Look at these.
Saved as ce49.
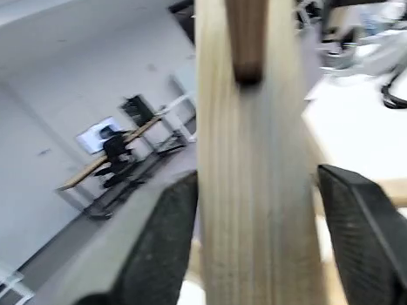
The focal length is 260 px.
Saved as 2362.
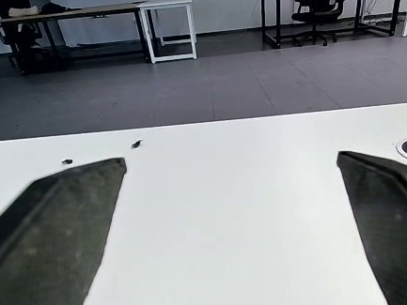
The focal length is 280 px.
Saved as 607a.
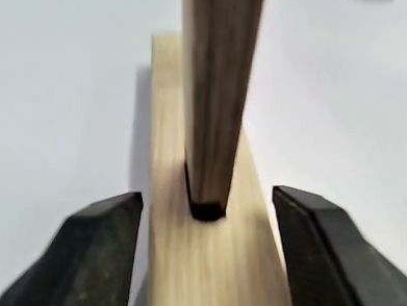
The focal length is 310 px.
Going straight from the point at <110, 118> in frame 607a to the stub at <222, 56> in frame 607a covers 0.134m.
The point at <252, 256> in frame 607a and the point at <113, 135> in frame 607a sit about 0.112m from each other.
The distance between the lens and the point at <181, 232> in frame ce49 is 0.081m.
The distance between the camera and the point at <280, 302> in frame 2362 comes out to 0.204m.
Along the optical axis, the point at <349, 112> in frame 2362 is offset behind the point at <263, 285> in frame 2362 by 0.220m.
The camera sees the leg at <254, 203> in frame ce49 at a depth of 0.085m.
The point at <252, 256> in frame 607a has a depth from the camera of 0.090m.
